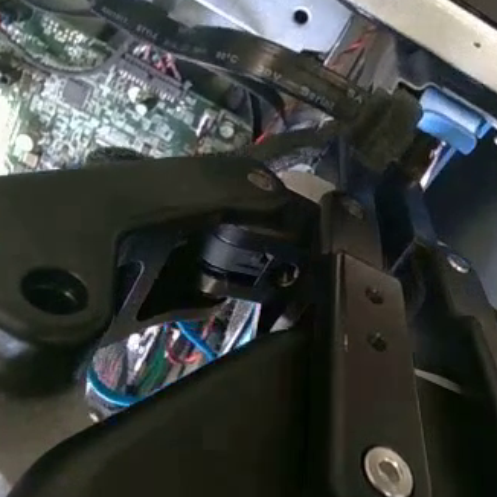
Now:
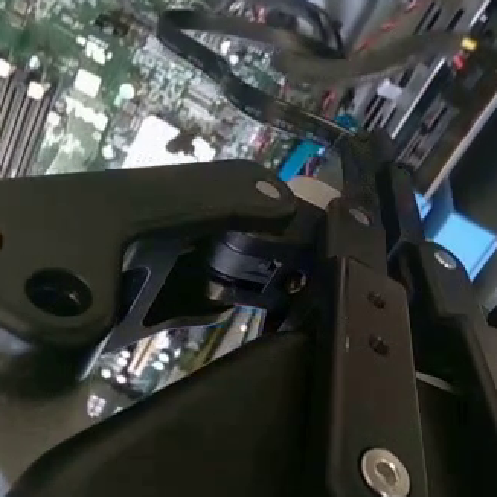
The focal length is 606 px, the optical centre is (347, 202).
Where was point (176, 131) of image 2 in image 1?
hidden
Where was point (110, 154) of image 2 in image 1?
hidden
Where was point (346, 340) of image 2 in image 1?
on the gripper
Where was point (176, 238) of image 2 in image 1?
on the gripper
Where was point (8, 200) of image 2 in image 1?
on the gripper
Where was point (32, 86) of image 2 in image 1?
out of view
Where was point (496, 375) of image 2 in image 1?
on the gripper
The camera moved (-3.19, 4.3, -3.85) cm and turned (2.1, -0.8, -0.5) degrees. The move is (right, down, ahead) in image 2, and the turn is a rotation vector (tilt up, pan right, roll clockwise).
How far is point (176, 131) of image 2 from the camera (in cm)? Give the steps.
In image 1: hidden, so can't triangulate
Depth by eye ≈ 35.1 cm
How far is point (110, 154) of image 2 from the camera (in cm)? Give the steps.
In image 1: hidden, so can't triangulate
Depth by eye ≈ 36.1 cm
